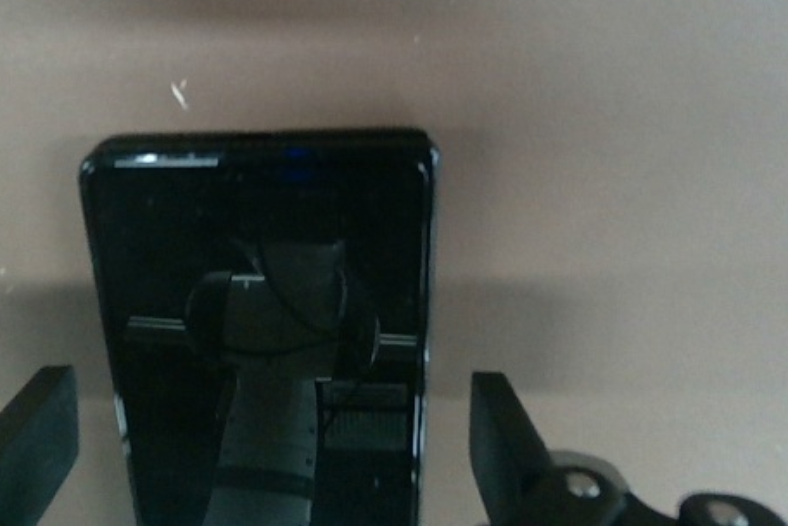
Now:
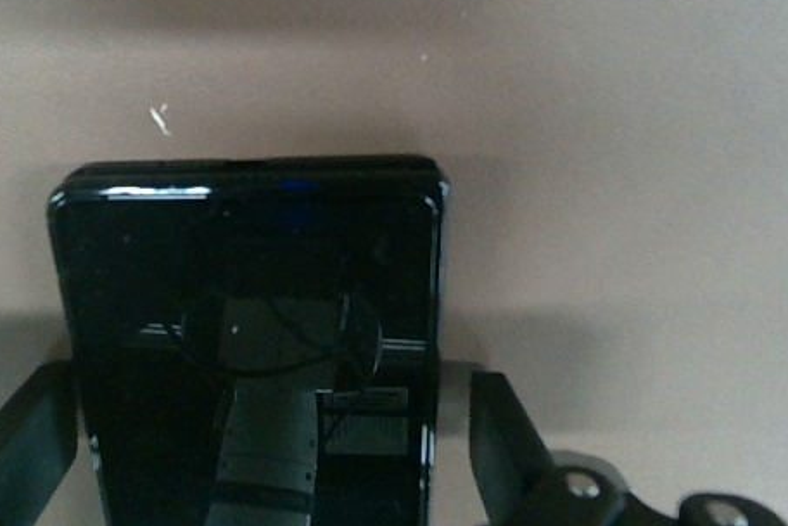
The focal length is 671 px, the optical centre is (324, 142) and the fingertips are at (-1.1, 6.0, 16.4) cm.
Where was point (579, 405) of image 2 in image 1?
[557, 368]
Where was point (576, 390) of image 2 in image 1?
[554, 353]
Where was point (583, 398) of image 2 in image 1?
[561, 362]
